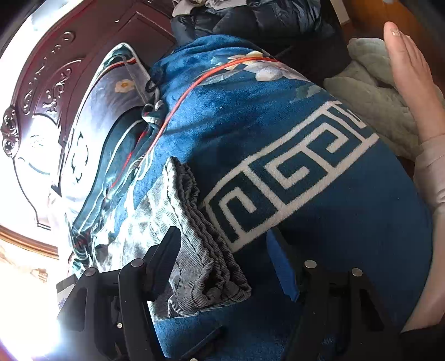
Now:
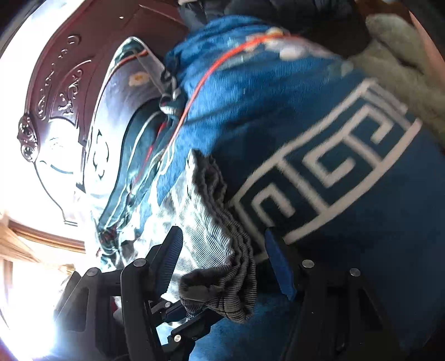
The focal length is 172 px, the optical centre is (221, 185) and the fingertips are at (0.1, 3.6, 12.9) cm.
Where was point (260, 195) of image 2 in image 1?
[226, 196]
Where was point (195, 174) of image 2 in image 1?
[175, 180]
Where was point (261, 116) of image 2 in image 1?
[233, 130]
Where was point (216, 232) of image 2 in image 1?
[189, 231]
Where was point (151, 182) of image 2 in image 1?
[127, 187]
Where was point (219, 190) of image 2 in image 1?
[193, 194]
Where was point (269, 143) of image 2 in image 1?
[237, 153]
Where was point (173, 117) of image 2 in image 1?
[153, 126]
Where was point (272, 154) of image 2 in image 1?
[239, 163]
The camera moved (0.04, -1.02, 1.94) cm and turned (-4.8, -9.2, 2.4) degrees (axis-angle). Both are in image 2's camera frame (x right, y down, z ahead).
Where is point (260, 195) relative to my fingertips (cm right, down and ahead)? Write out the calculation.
In image 1: (226, 196)
Lens distortion: small
Corrected for the turn = (226, 196) rotated by (4.8, 9.2, -2.4) degrees = (254, 181)
Parallax in y = 181 - 195 = -14 px
Pixels from centre = 181 - 185 = -4 px
Depth = (focal length * move down - pixels from centre * move ahead) / parallax = (172 * (-1.02) - (-4) * 1.94) / (-14) = (-175.44 - (-7.76)) / (-14) = -167.68 / (-14) = 12.0 cm
Right of the camera = (x - centre x) * depth / focal length = (260 - 221) * 12.0 / 172 = 2.7 cm
Down from the camera = (y - centre y) * depth / focal length = (195 - 185) * 12.0 / 172 = 0.7 cm
From the fingertips = (right, down, depth) - fingertips = (2.7, 0.7, 12.0) - (0.1, 3.6, 12.9) = (2.6, -2.9, -0.9) cm
Between the fingers? no
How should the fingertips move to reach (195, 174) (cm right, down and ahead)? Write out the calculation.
In image 1: (175, 180)
Lens distortion: small
Corrected for the turn = (175, 180) rotated by (4.8, 9.2, -2.4) degrees = (203, 167)
Parallax in x = 203 - 195 = 8 px, too small to triangulate
Depth by eye: about 13.9 cm
Right of the camera = (x - centre x) * depth / focal length = (195 - 221) * 13.9 / 172 = -2.1 cm
Down from the camera = (y - centre y) * depth / focal length = (174 - 185) * 13.9 / 172 = -0.9 cm
From the fingertips = (right, down, depth) - fingertips = (-2.1, -0.9, 13.9) - (0.1, 3.6, 12.9) = (-2.2, -4.5, 1.0) cm
Between the fingers? no
